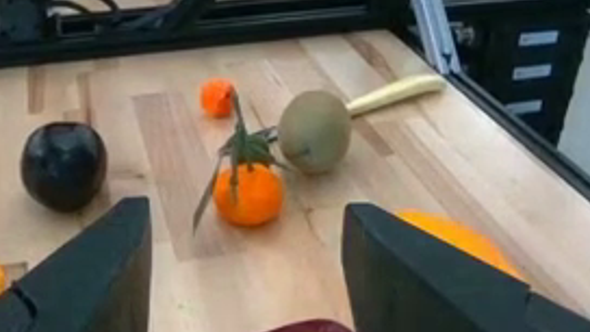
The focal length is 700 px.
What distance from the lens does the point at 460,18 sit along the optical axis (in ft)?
2.51

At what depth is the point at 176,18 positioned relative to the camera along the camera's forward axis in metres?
0.66

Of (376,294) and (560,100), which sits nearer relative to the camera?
(376,294)

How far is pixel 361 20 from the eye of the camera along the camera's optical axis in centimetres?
72.6

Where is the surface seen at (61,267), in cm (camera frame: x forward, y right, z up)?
(7.7, -2.6, -1.2)

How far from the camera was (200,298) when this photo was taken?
39.4 centimetres

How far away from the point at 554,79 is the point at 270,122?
0.41 m

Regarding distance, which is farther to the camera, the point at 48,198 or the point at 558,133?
the point at 558,133

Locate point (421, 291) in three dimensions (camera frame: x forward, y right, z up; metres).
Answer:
(0.083, 0.014, -0.014)

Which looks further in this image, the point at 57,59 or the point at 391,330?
the point at 57,59

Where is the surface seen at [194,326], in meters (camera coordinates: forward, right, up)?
(0.377, -0.054, -0.085)

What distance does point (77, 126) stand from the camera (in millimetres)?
445

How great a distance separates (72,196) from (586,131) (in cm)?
213.3

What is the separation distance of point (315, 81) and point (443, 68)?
0.12 meters

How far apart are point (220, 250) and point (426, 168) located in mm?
172

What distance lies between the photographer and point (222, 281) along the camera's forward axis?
16.03 inches

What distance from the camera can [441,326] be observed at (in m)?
0.08

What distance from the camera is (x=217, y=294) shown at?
15.69 inches

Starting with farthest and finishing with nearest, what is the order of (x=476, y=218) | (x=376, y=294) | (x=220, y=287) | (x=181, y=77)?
(x=181, y=77)
(x=476, y=218)
(x=220, y=287)
(x=376, y=294)

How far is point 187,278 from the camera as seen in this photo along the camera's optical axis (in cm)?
40.6

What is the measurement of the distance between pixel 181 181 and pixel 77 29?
270 mm

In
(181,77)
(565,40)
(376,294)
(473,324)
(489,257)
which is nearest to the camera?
(473,324)
